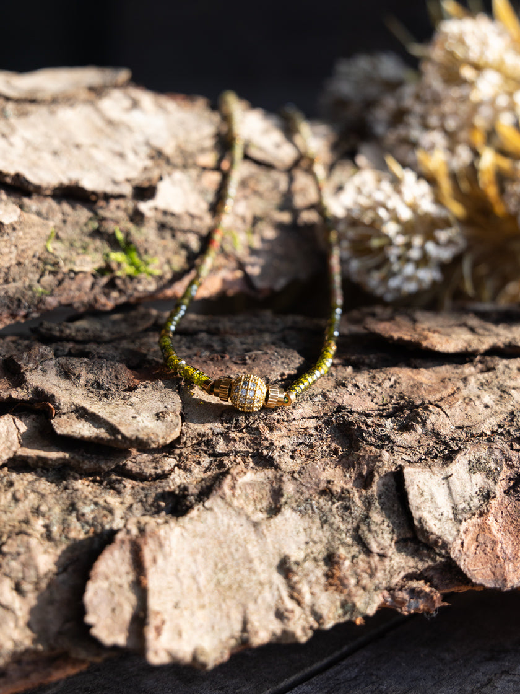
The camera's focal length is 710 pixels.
Comparing how far the spot at pixel (152, 167) and the spot at pixel (377, 91) are from the camera, the nearer is the spot at pixel (152, 167).
The green moss at (130, 258) lies at roughly 0.28 meters from the camera.
Between the spot at pixel (220, 499) and the dried flower at (394, 233), the one more in the foreground is the spot at pixel (220, 499).
The distance between the lens and the spot at pixel (117, 481) is 0.21 meters.
